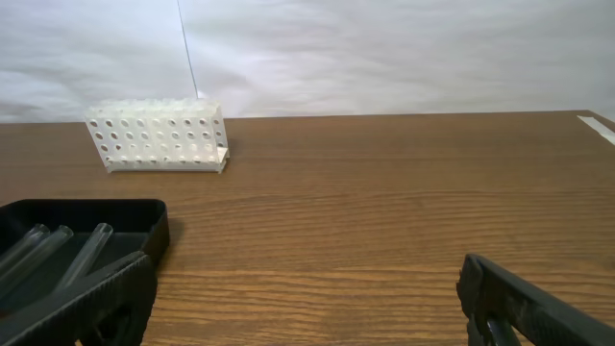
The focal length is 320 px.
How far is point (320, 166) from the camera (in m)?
0.468
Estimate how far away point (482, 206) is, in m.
0.382
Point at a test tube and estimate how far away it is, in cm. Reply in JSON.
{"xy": [82, 263], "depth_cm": 31.5}
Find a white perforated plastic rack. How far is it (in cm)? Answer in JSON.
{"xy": [155, 135], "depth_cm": 44.2}
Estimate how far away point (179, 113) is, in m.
0.429
